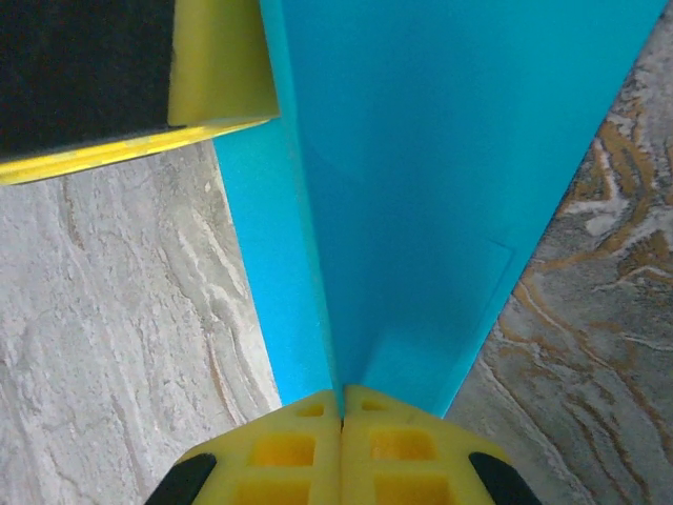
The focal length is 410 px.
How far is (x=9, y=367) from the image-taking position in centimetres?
19.9

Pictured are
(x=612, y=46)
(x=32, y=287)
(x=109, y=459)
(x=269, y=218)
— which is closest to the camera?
(x=612, y=46)

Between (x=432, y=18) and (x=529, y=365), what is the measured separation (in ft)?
0.234

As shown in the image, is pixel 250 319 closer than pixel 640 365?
No

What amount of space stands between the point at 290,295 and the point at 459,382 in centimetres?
4.8

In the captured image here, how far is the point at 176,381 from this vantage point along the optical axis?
13.6cm

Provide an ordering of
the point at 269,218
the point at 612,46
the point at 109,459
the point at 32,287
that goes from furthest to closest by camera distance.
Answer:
the point at 32,287 → the point at 109,459 → the point at 269,218 → the point at 612,46

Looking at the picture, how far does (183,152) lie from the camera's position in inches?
5.10

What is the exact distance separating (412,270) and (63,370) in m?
0.164

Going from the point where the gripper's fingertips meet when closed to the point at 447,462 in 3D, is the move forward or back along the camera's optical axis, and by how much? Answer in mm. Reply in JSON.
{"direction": "back", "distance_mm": 32}

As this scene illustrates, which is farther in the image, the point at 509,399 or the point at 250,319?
the point at 250,319

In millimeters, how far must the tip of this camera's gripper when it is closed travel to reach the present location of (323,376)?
15

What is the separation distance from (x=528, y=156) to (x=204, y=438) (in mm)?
123

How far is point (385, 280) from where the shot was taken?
0.093 metres

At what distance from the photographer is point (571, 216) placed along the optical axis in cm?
7.7

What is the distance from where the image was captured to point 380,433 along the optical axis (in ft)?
0.234

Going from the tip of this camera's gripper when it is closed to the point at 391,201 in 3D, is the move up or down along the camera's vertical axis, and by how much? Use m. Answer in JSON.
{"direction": "up", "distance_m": 0.047}

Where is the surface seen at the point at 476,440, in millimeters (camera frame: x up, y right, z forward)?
(-31, 23, 67)

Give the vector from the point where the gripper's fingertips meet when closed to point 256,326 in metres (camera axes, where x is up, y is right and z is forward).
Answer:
(0.014, -0.024, 0.024)

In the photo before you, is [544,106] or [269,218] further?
[269,218]

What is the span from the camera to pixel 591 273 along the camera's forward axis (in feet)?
0.248

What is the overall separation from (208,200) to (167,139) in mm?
55

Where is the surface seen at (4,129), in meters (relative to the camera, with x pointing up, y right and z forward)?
(0.014, -0.039, 0.047)

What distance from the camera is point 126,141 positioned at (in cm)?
5.6

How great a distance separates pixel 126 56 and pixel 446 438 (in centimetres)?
7.4

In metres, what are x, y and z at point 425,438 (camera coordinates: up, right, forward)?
(-0.032, 0.015, 0.070)

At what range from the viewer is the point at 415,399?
9.4 cm
